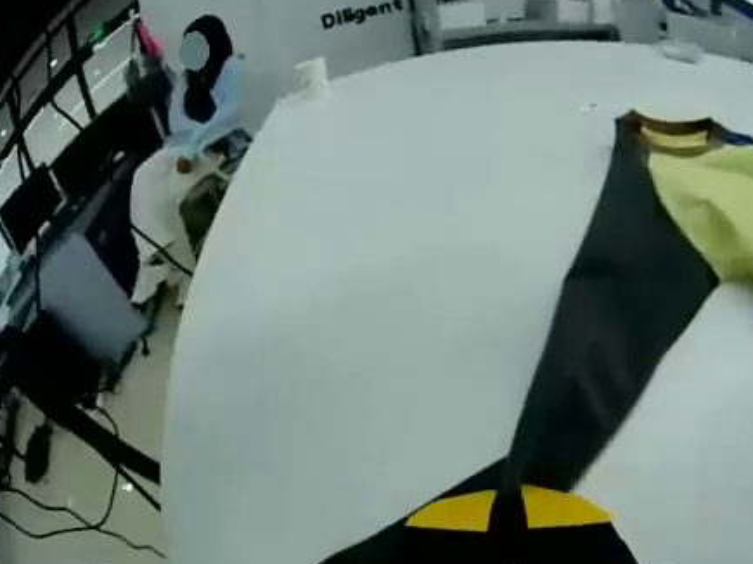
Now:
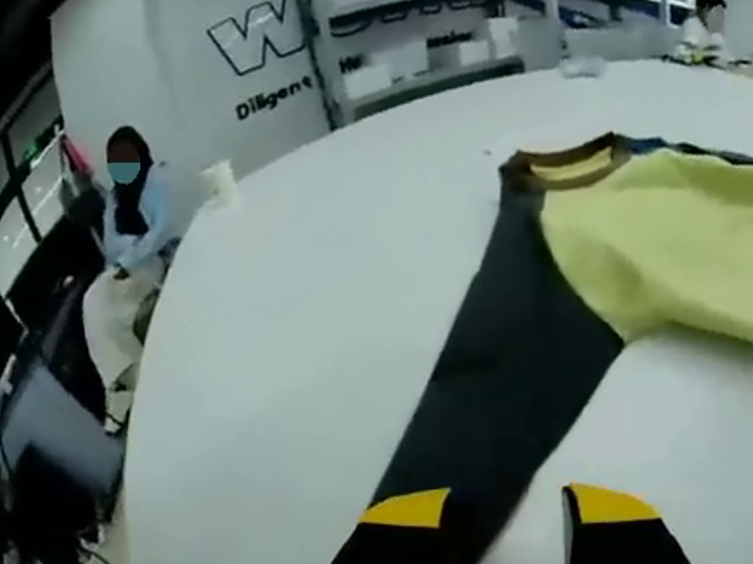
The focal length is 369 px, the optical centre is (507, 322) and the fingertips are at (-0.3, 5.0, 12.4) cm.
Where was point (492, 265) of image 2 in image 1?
[612, 194]
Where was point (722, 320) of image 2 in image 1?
out of view
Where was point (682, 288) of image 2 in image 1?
out of view
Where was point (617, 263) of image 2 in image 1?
[715, 217]
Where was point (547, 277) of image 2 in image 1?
[659, 214]
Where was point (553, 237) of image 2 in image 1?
[661, 186]
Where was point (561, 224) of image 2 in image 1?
[668, 178]
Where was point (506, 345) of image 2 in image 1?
[625, 257]
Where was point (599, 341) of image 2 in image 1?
[700, 275]
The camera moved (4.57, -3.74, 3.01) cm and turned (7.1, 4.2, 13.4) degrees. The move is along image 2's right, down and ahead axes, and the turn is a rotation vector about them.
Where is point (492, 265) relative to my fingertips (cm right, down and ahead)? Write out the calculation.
Same point in image 1: (612, 194)
Lens distortion: too large to triangulate
Depth ≈ 24.3 cm
Right of the camera = (x − centre x) × depth / focal length = (492 − 507) × 24.3 / 369 = -1.0 cm
Down from the camera = (y − centre y) × depth / focal length = (265 − 322) × 24.3 / 369 = -3.8 cm
From the fingertips = (right, down, depth) − fingertips = (-1.0, -3.8, 24.3) − (-0.3, 5.0, 12.4) = (-0.7, -8.8, 11.9) cm
Between the fingers? no
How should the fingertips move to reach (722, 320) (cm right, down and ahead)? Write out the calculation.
Same point in image 1: out of view, so can't triangulate
Depth ≈ 16.2 cm
Right of the camera ≈ 10.7 cm
Down from the camera ≈ -0.1 cm
From the fingertips = (right, down, depth) − fingertips = (10.7, -0.1, 16.2) − (-0.3, 5.0, 12.4) = (11.0, -5.1, 3.8) cm
Between the fingers? no
